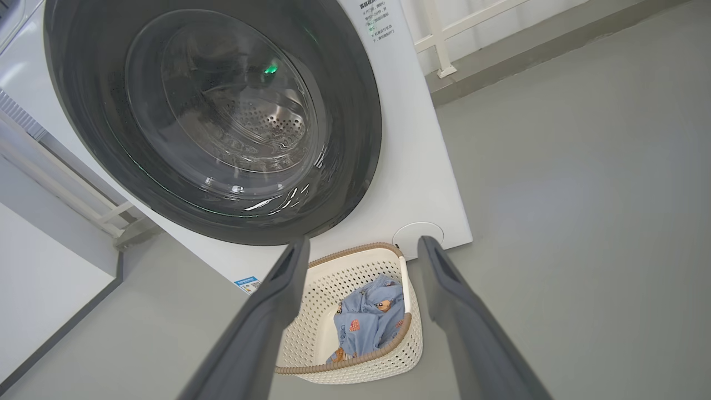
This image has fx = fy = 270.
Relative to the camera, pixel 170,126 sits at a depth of 46 cm.
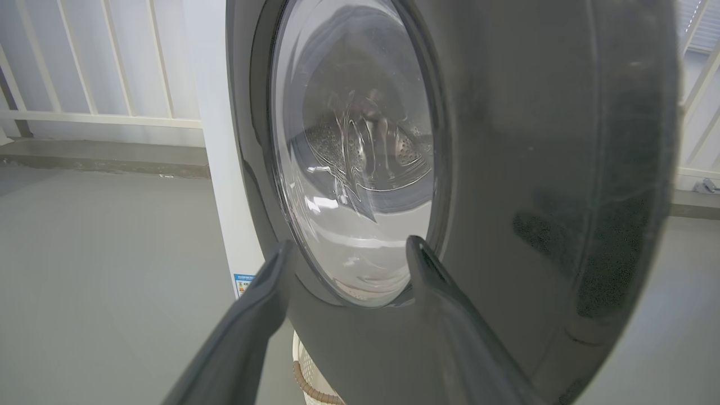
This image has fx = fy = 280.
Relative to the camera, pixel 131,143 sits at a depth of 140 cm.
